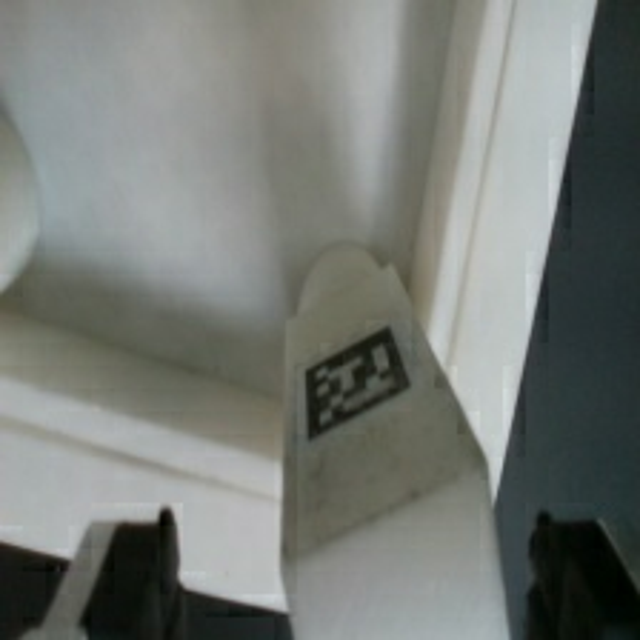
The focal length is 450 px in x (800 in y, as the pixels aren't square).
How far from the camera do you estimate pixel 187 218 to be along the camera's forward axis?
0.471 feet

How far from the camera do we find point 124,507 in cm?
13.1

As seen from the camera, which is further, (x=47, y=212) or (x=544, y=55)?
(x=47, y=212)

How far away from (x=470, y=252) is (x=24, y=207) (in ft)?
0.426

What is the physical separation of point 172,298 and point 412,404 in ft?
0.312

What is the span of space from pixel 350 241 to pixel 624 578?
0.306 feet

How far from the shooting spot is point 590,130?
0.148 meters

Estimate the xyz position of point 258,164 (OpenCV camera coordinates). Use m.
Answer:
(-0.021, -0.027, 0.142)

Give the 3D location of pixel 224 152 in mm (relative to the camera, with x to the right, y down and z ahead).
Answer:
(-31, -28, 141)

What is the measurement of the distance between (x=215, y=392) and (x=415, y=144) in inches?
3.09

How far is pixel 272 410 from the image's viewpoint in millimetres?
149

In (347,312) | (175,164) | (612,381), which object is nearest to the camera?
(347,312)

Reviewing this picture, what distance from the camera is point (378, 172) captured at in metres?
0.145

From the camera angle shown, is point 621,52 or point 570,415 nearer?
point 621,52

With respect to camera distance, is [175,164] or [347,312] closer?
[347,312]

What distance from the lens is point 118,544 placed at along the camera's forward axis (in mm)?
77

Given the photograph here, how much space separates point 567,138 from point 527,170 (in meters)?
0.011

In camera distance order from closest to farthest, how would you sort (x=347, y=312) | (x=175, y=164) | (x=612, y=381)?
(x=347, y=312) → (x=175, y=164) → (x=612, y=381)

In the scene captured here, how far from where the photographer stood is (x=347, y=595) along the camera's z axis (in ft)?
0.211

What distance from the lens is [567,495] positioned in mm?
171

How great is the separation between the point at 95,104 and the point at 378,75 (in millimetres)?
86

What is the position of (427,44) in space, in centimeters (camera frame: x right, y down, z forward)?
(3.2, -4.7, 13.9)

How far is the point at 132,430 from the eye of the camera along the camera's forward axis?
0.419 ft
